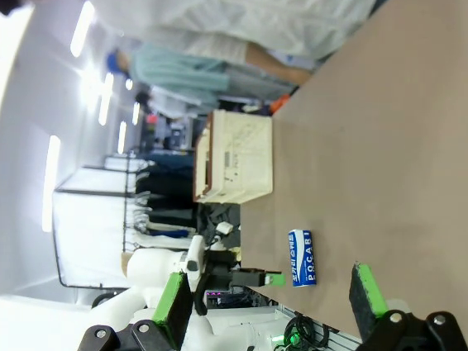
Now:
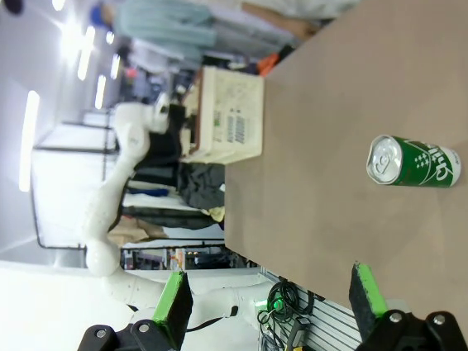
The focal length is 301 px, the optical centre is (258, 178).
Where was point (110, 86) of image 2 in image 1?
[131, 131]
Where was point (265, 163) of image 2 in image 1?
[277, 201]
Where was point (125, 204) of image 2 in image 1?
[145, 245]
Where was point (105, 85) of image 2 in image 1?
[126, 130]
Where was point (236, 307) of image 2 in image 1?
[252, 345]
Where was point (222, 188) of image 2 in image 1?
[239, 228]
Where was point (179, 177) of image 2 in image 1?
[198, 219]
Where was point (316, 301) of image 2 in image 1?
[331, 333]
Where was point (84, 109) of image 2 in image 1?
[106, 154]
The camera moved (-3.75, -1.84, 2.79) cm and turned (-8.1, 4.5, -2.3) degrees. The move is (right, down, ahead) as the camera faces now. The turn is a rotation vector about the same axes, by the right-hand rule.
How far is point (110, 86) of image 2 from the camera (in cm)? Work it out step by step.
Same point in image 1: (131, 131)
Lens distortion: too large to triangulate
Depth by eye: about 289.5 cm
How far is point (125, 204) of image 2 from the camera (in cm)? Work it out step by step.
Same point in image 1: (145, 245)
Lens distortion: too large to triangulate
Depth by eye: about 174.3 cm
